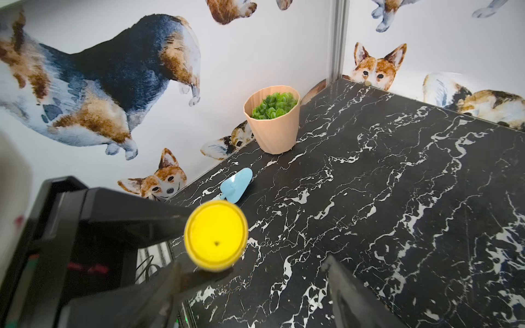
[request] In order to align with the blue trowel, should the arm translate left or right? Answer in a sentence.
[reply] Horizontally, the blue trowel is offset from the gripper to the left.
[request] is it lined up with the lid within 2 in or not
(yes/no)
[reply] yes
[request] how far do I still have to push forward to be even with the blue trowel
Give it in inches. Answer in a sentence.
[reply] Along the gripper's pointing direction, the blue trowel lies ahead of the fingertips by 12.4 in.
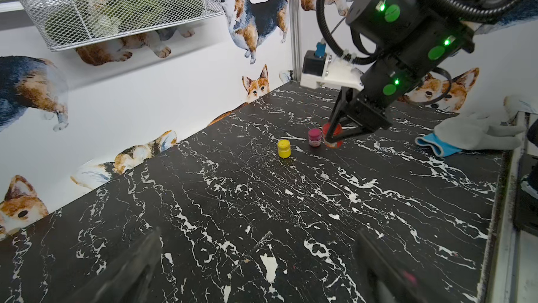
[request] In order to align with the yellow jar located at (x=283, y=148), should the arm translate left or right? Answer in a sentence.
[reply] Horizontally, the yellow jar located at (x=283, y=148) is offset from the gripper to the right.
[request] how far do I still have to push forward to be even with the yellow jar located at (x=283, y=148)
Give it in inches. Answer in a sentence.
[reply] Along the gripper's pointing direction, the yellow jar located at (x=283, y=148) lies ahead of the fingertips by 14.4 in.
